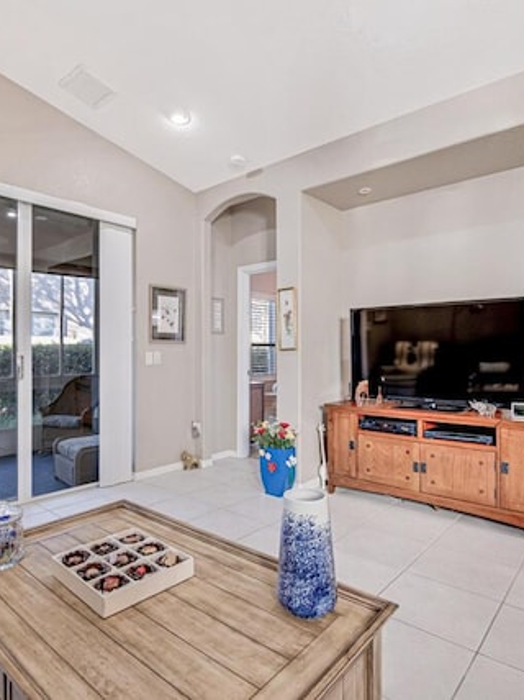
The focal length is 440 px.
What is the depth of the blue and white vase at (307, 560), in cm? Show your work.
Edge pixels: (307, 487), (307, 619)
Physical size ≈ 34.9 cm
Size in the image = 619 − 487 = 132 px
Depth = focal length × physical size / size in the image = 440 × 34.9 / 132 = 116.3 cm
